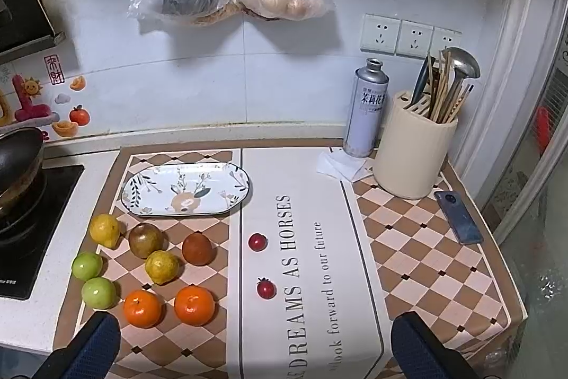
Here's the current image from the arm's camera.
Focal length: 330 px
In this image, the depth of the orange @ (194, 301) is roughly 48.3 centimetres.
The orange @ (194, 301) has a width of 6.5 centimetres.
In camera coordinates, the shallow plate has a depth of 69.8 centimetres.
